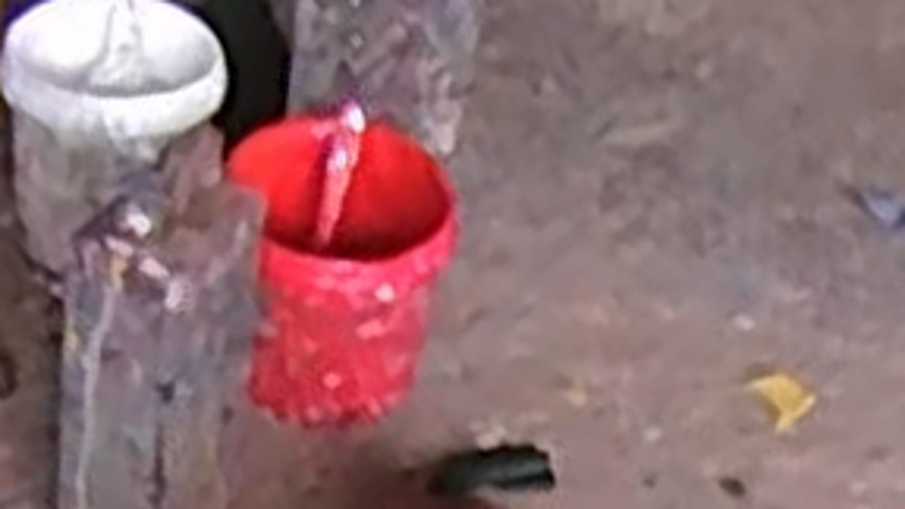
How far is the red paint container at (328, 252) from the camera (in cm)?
118.7
